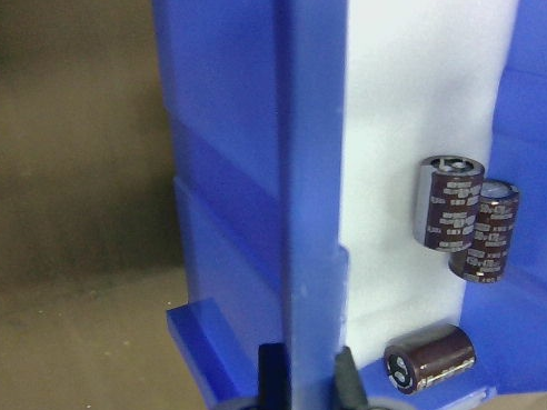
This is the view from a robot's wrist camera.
Of the point at column 514, row 327 and the point at column 76, row 48, the more distant from the viewpoint is the point at column 514, row 327.
Of the point at column 525, row 245 and the point at column 356, row 387, the one with the larger depth is the point at column 525, row 245.
By my estimate, the point at column 525, row 286 is 0.31 metres from the camera.
The distance from the camera to the point at column 0, row 196 is 0.26 metres.
